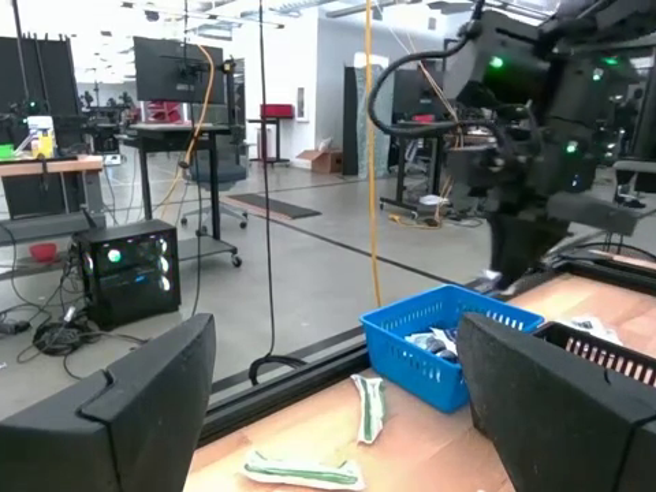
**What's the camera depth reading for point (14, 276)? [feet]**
7

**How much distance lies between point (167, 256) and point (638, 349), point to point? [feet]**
6

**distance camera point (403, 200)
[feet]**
12

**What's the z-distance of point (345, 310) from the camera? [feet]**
7

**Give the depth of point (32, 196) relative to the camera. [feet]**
7

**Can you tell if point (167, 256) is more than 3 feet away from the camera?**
yep

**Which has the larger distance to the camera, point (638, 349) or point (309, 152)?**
point (309, 152)

